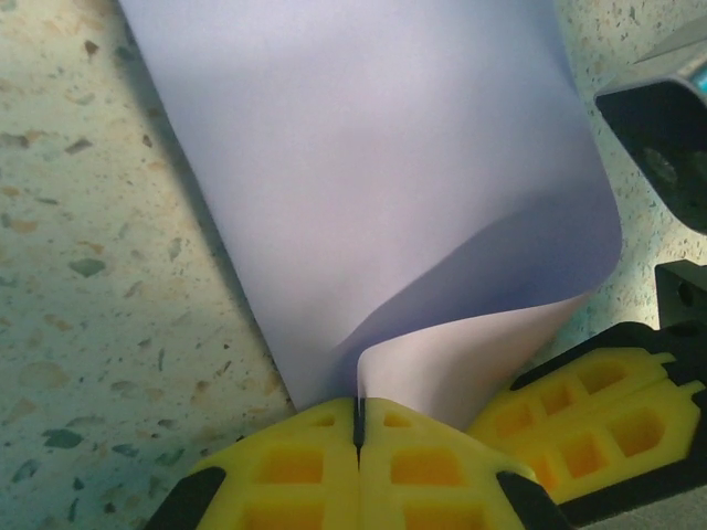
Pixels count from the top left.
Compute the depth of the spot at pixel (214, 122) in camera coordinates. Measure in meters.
Approx. 0.072 metres.
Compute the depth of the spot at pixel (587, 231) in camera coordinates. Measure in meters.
Approx. 0.137 metres.
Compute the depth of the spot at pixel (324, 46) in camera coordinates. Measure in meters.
Approx. 0.081 metres.
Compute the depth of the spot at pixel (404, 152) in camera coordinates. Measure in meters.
Approx. 0.094 metres.
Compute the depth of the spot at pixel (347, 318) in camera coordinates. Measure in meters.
Approx. 0.090 metres.
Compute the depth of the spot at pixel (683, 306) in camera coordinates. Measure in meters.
Approx. 0.120 metres.
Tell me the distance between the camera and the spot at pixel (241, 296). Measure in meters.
Approx. 0.078 metres.
